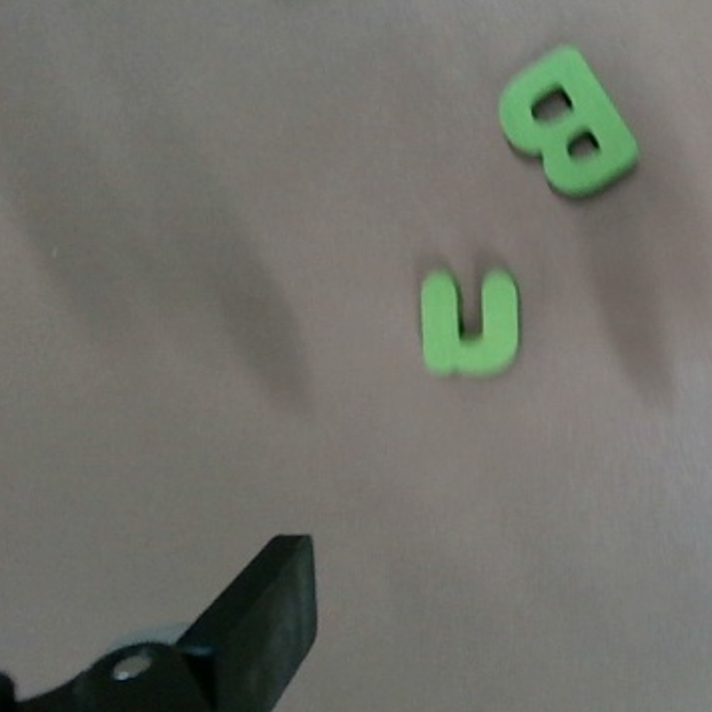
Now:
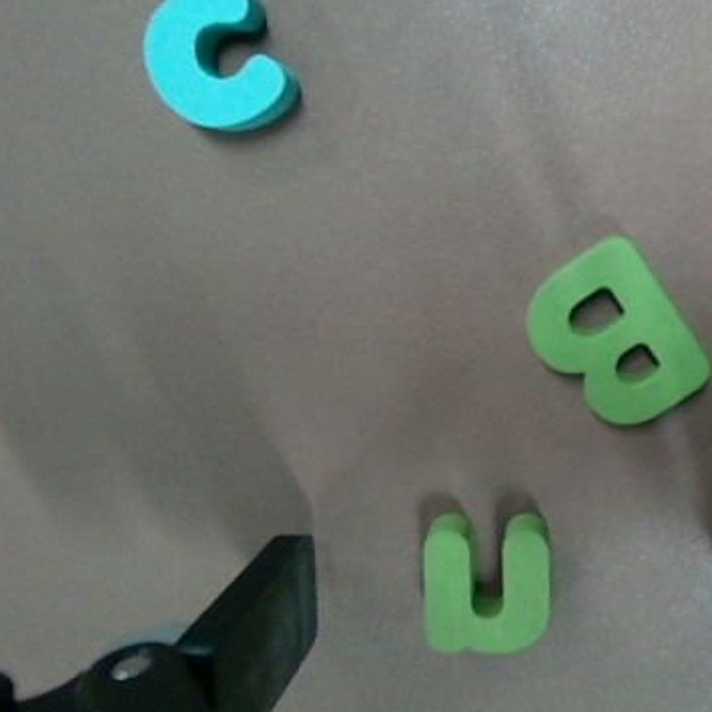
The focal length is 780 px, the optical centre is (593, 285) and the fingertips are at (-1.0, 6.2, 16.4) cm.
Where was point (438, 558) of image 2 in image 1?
[431, 298]
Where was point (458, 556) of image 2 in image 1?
[446, 298]
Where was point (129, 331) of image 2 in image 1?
[183, 126]
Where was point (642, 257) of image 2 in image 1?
[587, 63]
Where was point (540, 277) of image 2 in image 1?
[508, 80]
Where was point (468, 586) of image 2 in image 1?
[455, 321]
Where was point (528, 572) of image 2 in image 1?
[501, 312]
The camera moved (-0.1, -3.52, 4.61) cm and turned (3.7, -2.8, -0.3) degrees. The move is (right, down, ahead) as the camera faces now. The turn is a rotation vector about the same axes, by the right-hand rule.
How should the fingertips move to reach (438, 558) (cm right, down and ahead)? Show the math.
Same point in image 1: (431, 298)
Lens distortion: small
With the camera's turn undone = (431, 298) rotated by (-3.7, 2.8, 0.3) degrees = (470, 347)
Shift in y = 347 - 558 = -211 px
Pixels from centre = 347 - 285 = 62 px
Depth = (focal length × move down - pixels from centre × move ahead) / shift = (780 × (-3.52) - 62 × 4.61) / (-211) = (-2745.6 - 285.82) / (-211) = -3031.42 / (-211) = 14.4 cm
Right of the camera = (x - centre x) × depth / focal length = (438 - 593) × 14.4 / 780 = -2.9 cm
Down from the camera = (y - centre y) × depth / focal length = (558 - 285) × 14.4 / 780 = 5.0 cm
Offset = (right, down, depth) - fingertips = (-2.9, 5.0, 14.4) - (-1.0, 6.2, 16.4) = (-1.9, -1.2, -2.0) cm
If I closed now, would that point be between the fingertips? maybe
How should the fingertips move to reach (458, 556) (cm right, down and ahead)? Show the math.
Same point in image 1: (446, 298)
Lens distortion: small
With the camera's turn undone = (446, 298) rotated by (-3.7, 2.8, 0.3) degrees = (485, 348)
Shift in y = 348 - 556 = -208 px
Pixels from centre = 348 - 285 = 63 px
Depth = (focal length × move down - pixels from centre × move ahead) / shift = (780 × (-3.52) - 63 × 4.61) / (-208) = (-2745.6 - 290.43) / (-208) = -3036.03 / (-208) = 14.6 cm
Right of the camera = (x - centre x) × depth / focal length = (458 - 593) × 14.6 / 780 = -2.5 cm
Down from the camera = (y - centre y) × depth / focal length = (556 - 285) × 14.6 / 780 = 5.1 cm
Offset = (right, down, depth) - fingertips = (-2.5, 5.1, 14.6) - (-1.0, 6.2, 16.4) = (-1.5, -1.1, -1.8) cm
If I closed now, would that point be between the fingertips? maybe
